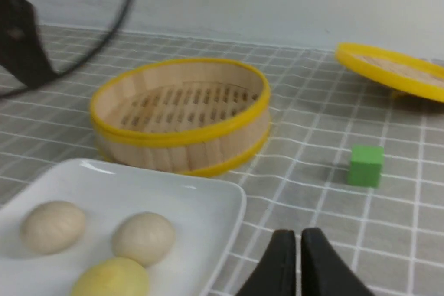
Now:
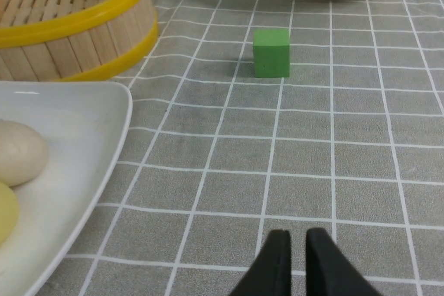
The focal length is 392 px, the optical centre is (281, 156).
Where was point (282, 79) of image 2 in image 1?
[371, 189]
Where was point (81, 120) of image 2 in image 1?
[203, 210]
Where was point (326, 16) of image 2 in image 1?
[418, 129]
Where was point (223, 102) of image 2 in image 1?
[316, 205]
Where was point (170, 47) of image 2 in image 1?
[277, 148]
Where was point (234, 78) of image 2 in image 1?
[329, 183]
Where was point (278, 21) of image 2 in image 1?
[373, 131]
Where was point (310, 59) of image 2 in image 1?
[398, 172]
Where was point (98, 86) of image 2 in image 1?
[219, 183]
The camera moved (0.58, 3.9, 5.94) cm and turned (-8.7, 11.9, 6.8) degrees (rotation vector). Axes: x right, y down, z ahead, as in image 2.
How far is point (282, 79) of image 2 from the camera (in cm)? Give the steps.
Match in image 1: (371, 189)
Lens distortion: small
Without the rotation = (371, 189) rotated by (8.7, -11.9, -6.8) degrees = (288, 123)
Disparity in y = 123 - 79 = 44 px
Pixels from centre = 123 - 156 = -33 px
Depth = (focal length · move down - pixels from centre · move ahead) / disparity = (392 · 3.9 - (-33) · 5.94) / 44 = (1528.8 - (-196.02)) / 44 = 1724.82 / 44 = 39.2 cm
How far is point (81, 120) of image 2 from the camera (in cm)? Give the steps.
Match in image 1: (203, 210)
Lens distortion: small
Without the rotation = (203, 210) rotated by (8.7, -11.9, -6.8) degrees = (119, 166)
Disparity in y = 166 - 120 = 46 px
Pixels from centre = 166 - 156 = 10 px
Depth = (focal length · move down - pixels from centre · move ahead) / disparity = (392 · 3.9 - 10 · 5.94) / 46 = (1528.8 - 59.4) / 46 = 1469.4 / 46 = 31.9 cm
